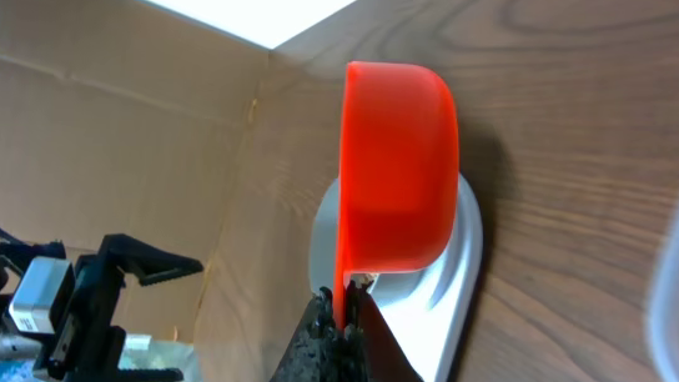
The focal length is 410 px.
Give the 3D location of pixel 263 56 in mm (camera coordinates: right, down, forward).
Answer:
(-198, -352, 1048)

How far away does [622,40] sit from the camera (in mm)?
250

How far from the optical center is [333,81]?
0.63 m

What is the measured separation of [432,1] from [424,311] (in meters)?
0.33

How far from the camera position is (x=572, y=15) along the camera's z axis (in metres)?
0.28

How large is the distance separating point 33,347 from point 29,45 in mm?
803

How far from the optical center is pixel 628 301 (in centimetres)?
21.8

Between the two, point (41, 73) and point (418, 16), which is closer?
point (418, 16)

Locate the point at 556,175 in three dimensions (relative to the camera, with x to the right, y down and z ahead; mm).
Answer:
(143, -10, 270)

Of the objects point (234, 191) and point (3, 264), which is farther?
point (234, 191)

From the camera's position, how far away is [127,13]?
90.6 cm

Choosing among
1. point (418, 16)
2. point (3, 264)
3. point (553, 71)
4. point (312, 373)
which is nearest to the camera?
point (312, 373)

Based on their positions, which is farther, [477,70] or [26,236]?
[26,236]

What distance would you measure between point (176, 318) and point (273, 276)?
0.56 meters

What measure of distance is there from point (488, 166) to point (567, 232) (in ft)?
0.28

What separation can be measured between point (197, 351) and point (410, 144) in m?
1.07

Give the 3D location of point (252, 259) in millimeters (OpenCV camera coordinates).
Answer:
(-167, 131, 780)

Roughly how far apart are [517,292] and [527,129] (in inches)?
4.60

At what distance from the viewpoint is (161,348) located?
1068 millimetres

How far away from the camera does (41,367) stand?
0.972ft

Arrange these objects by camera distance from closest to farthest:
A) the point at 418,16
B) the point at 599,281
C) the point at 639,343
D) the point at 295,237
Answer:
1. the point at 639,343
2. the point at 599,281
3. the point at 418,16
4. the point at 295,237

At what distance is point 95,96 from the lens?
90.7 cm

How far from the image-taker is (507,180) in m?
0.30
